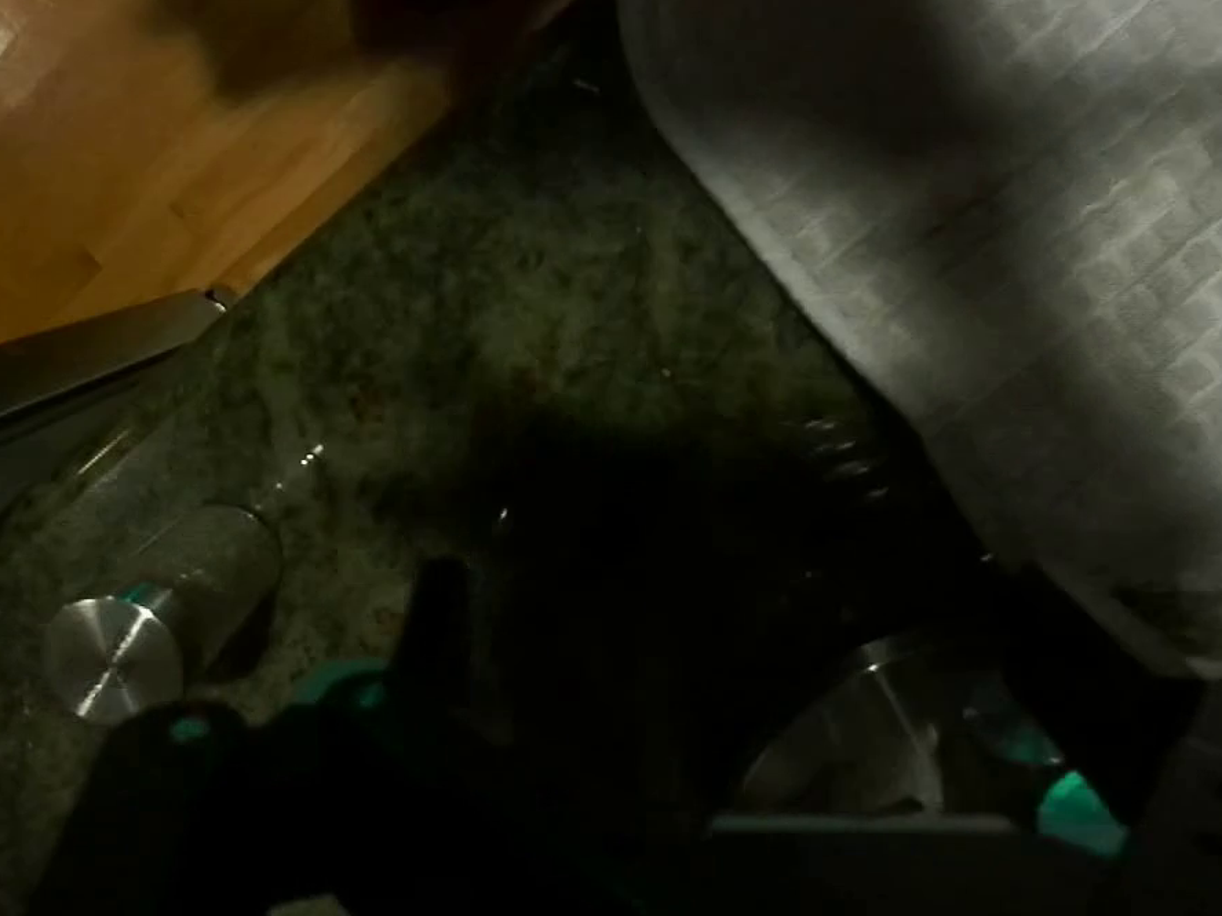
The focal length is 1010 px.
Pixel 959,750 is 2.7cm above the work surface.
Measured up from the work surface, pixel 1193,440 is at 2.7cm.
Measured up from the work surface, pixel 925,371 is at 2.0cm.
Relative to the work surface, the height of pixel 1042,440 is 2.5cm.
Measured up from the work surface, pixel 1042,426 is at 2.4cm.
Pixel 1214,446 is 2.7cm above the work surface.
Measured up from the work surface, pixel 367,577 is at 0.0cm.
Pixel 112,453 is 0.0cm above the work surface.
